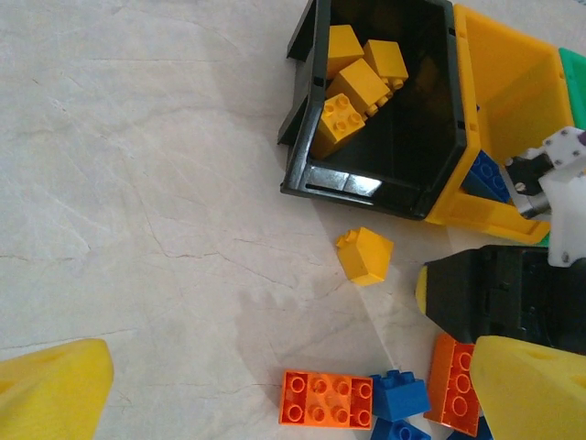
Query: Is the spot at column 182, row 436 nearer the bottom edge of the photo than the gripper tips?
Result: yes
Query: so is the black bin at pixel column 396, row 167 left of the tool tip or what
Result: no
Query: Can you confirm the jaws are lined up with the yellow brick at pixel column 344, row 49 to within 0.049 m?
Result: no
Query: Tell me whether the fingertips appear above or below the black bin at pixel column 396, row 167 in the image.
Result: below
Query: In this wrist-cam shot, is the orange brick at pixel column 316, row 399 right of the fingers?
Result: yes
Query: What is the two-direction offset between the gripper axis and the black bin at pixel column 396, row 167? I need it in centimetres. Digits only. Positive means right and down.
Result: [9.6, 2.5]
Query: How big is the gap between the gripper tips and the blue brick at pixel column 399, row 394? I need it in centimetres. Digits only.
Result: 17.7
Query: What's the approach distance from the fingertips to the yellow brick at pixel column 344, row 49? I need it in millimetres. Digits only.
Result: 269
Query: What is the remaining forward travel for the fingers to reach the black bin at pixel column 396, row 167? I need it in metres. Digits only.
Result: 0.241
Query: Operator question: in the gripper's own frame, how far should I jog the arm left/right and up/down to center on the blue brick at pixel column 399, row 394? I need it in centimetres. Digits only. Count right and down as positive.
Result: [7.3, 13.2]
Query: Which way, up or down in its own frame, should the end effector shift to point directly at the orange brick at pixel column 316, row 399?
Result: down
